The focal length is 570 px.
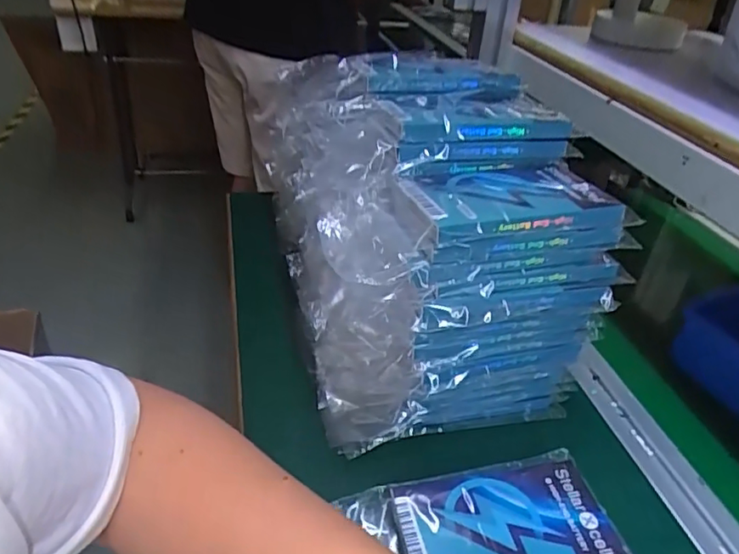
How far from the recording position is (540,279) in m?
0.375

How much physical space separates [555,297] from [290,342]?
0.751 meters

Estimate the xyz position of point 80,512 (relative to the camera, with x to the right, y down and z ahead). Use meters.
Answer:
(-0.138, 0.112, 0.270)

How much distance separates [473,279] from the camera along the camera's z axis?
13.79 inches

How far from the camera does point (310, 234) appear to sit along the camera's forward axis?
42.7cm

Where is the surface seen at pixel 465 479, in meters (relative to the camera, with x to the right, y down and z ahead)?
(0.065, 0.136, 0.382)

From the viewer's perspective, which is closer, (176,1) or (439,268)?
(439,268)

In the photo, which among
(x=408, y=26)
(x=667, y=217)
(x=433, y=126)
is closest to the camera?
(x=433, y=126)

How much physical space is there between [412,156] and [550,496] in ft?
0.802

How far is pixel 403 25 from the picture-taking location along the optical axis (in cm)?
123.6

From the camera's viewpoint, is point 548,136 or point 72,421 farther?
point 548,136

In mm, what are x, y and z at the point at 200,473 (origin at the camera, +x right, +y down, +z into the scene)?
(-86, 99, 286)

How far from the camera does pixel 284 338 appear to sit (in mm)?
1064

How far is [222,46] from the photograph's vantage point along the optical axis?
1078 millimetres

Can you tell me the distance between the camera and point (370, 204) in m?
0.392

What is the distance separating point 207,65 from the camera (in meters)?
1.275

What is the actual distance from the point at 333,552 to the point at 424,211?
20.1 cm

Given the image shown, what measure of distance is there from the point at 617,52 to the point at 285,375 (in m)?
0.777

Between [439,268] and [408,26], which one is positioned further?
[408,26]

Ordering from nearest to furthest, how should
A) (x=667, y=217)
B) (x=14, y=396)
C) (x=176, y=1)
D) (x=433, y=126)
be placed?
(x=14, y=396), (x=433, y=126), (x=667, y=217), (x=176, y=1)

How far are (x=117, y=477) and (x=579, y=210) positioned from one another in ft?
0.989

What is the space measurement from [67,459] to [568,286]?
0.307 m

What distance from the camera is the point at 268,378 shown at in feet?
3.643
